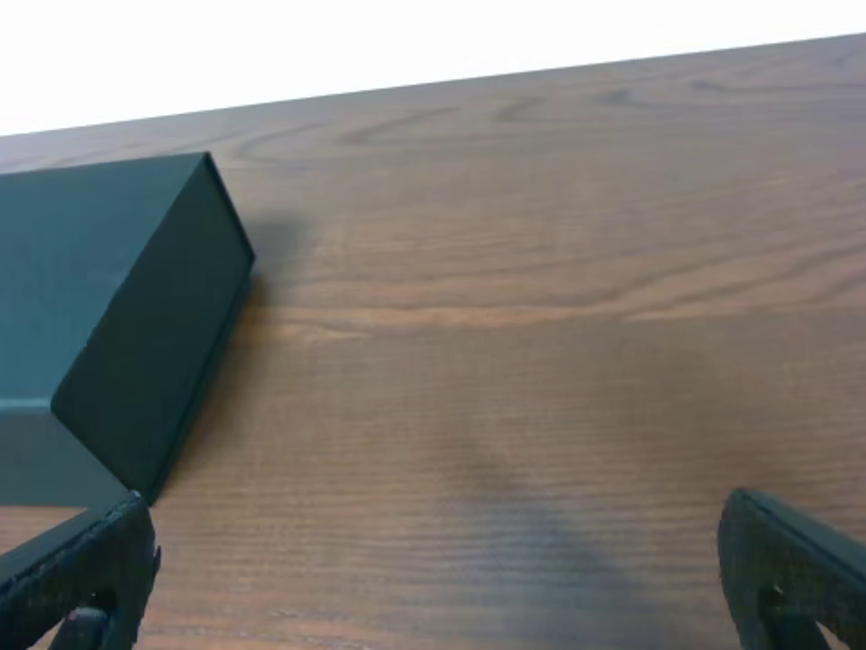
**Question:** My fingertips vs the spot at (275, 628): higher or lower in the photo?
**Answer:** higher

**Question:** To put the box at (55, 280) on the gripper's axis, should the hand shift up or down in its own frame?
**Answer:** down

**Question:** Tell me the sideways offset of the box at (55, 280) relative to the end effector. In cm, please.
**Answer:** left by 17.4 cm

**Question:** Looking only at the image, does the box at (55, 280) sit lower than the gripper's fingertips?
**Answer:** no

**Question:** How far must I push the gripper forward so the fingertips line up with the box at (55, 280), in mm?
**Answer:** 180 mm

